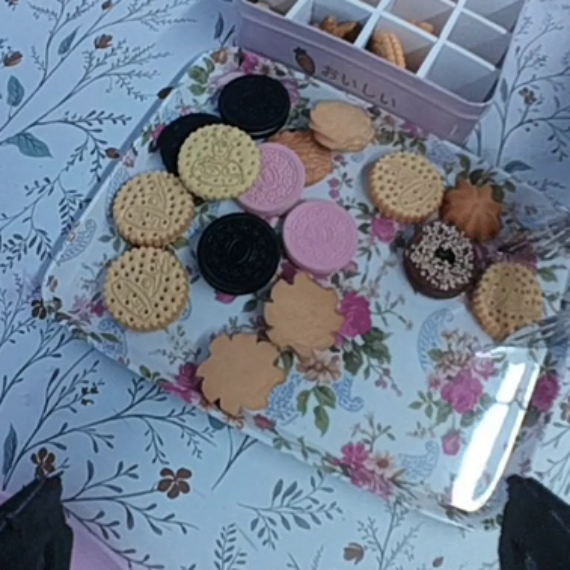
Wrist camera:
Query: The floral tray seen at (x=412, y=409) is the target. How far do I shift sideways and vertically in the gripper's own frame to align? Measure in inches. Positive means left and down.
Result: [-2.8, 4.2]
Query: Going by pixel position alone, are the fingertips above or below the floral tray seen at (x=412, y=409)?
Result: below
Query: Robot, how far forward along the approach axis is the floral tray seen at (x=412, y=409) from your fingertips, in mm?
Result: 146
